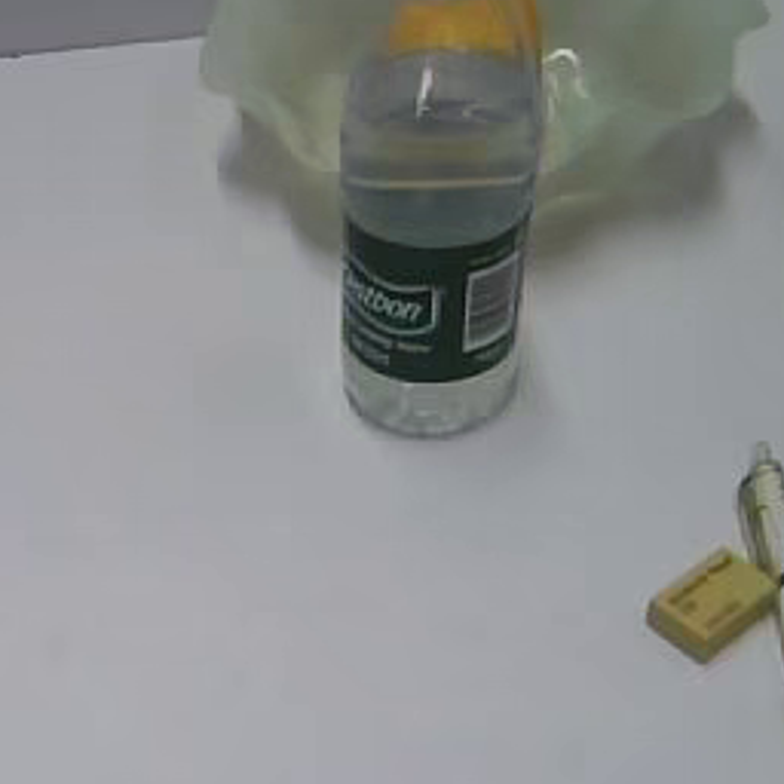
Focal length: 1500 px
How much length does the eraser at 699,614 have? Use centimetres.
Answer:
About 3.5 centimetres
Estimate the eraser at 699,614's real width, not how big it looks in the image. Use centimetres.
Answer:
About 2.3 centimetres
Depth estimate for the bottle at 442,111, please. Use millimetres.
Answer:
About 427 millimetres
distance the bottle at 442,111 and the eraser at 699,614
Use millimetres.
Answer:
About 160 millimetres
